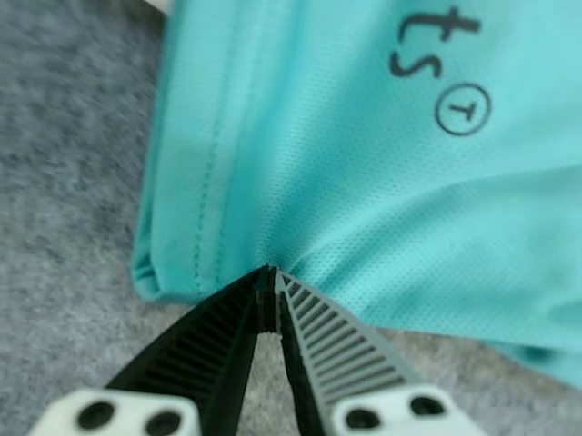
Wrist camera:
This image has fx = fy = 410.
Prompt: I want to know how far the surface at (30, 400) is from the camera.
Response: Somewhere near 129 mm.

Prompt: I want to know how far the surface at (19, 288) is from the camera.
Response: Somewhere near 122 mm.

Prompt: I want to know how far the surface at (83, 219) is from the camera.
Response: Somewhere near 118 mm.

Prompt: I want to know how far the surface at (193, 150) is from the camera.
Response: Somewhere near 117 mm.

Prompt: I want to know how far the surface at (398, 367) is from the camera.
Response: Somewhere near 84 mm.

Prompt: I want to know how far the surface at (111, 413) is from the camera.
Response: Somewhere near 72 mm.

